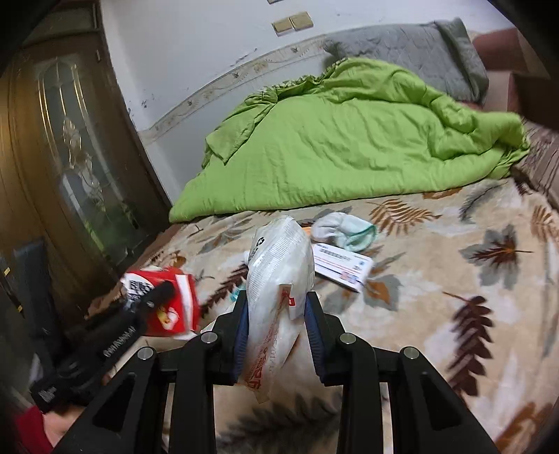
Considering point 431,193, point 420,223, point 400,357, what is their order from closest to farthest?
point 400,357, point 420,223, point 431,193

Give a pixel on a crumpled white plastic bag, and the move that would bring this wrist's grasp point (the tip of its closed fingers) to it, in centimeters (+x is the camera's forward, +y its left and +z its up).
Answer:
[280,262], offset (-1.1, -0.1, 2.5)

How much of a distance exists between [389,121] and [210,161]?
2.051ft

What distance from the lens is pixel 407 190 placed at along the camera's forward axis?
41.8 centimetres

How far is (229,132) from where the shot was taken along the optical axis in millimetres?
689

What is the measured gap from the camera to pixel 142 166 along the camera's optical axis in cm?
102.1

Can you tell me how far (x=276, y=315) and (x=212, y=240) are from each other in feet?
1.581

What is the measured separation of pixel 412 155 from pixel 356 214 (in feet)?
0.889

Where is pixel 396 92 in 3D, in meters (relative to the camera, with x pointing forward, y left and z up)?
(0.475, -0.380, 0.473)

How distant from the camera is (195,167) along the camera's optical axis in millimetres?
1120

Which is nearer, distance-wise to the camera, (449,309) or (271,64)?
(449,309)

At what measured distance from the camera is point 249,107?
678mm

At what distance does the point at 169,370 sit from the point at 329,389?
0.552ft

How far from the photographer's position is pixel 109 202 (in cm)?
83.8

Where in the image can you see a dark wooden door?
[70,157]

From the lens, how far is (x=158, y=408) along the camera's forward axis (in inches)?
1.97

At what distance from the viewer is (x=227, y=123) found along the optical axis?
0.723 metres

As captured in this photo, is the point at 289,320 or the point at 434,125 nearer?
the point at 289,320

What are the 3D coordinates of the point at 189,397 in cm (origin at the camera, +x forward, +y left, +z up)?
(4.7, 2.5, -4.6)
